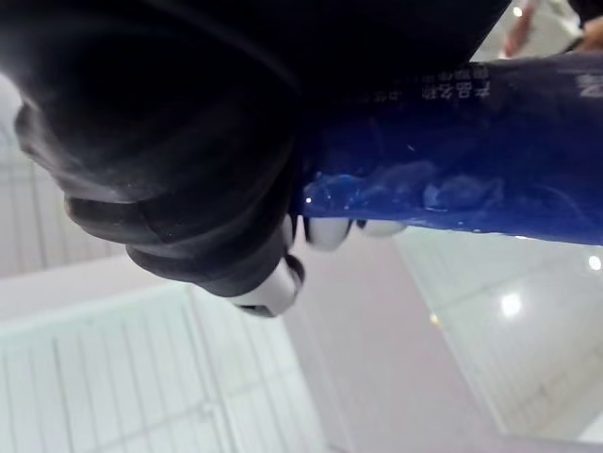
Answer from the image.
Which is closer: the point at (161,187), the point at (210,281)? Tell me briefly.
Looks like the point at (161,187).
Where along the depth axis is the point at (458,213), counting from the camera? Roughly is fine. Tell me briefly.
8 cm or so.
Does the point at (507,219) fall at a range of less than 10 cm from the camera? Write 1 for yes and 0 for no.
1
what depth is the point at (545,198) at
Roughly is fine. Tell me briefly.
It's roughly 7 cm from the lens.
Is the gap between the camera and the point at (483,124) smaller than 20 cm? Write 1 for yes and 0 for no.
1
